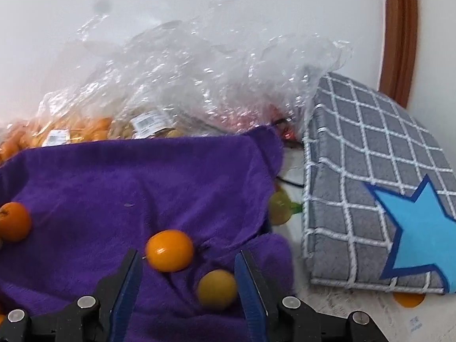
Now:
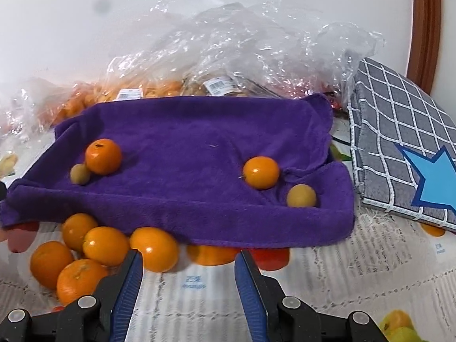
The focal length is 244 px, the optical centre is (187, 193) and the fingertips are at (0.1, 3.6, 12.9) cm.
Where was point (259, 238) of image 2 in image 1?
out of view
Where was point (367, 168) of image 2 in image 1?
[321, 231]
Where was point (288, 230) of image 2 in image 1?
[194, 336]
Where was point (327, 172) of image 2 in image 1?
[257, 249]
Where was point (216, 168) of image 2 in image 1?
[125, 239]
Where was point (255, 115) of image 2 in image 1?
[186, 158]
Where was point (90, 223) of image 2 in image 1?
out of view
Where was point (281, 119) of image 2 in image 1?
[216, 162]
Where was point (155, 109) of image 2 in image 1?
[77, 156]
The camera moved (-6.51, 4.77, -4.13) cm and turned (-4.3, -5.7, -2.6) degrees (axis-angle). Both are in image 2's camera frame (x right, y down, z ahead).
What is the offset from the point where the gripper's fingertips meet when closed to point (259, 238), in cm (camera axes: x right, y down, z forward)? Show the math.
In image 1: out of view, so can't triangulate
Estimated depth ~ 17.4 cm
Right of the camera ~ 5.4 cm
Down from the camera ~ 3.4 cm
From the fingertips = (right, down, depth) - fingertips = (5.4, 3.4, 17.4) - (0.1, 3.6, 12.9) = (5.3, -0.2, 4.5) cm
If I closed now, would that point be between the fingertips? no
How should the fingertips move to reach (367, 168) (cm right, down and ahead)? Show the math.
In image 1: (321, 231)
Lens distortion: too large to triangulate
Estimated depth ~ 19.8 cm
Right of the camera ~ 18.4 cm
Down from the camera ~ -2.6 cm
From the fingertips = (right, down, depth) - fingertips = (18.4, -2.6, 19.8) - (0.1, 3.6, 12.9) = (18.3, -6.2, 6.9) cm
If I closed now, would that point be between the fingertips? no
